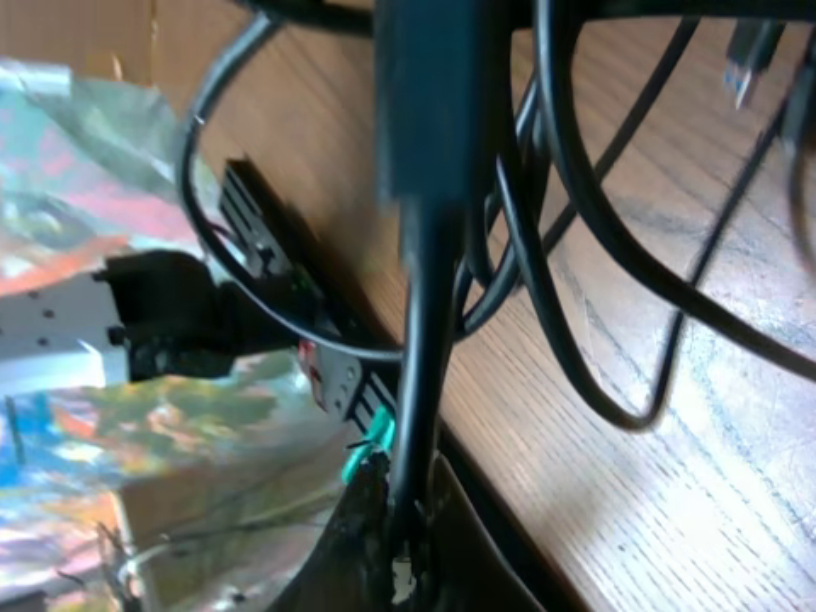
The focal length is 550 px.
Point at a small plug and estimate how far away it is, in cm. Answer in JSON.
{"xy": [757, 33], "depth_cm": 19.9}
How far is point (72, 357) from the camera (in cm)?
33.2
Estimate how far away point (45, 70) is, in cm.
74.5
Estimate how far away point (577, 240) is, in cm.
27.1
